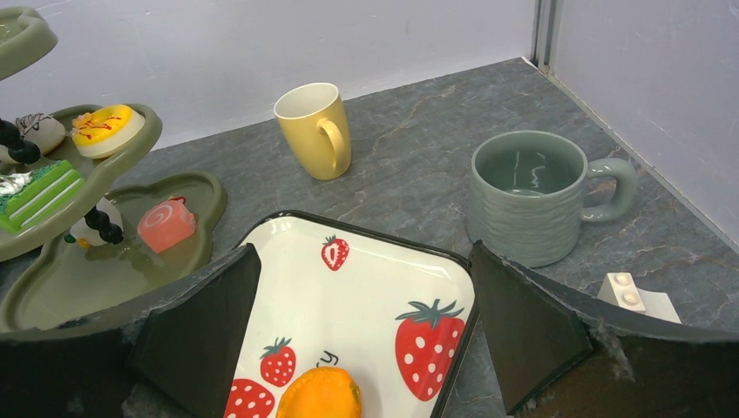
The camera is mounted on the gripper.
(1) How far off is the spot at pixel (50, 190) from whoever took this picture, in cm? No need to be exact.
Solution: It's roughly 32 centimetres from the lens.
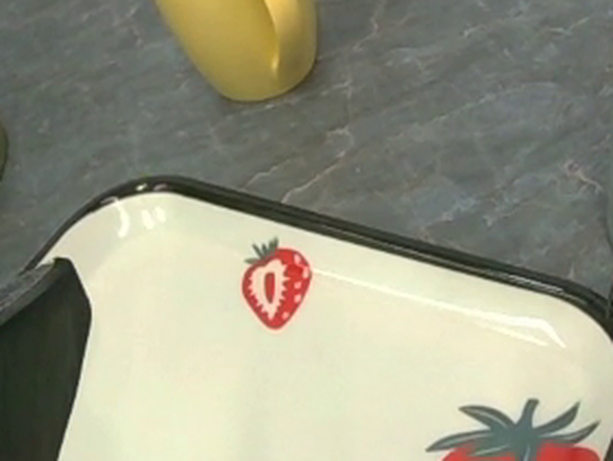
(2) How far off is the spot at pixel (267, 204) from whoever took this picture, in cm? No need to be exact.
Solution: It's roughly 42 centimetres from the lens.
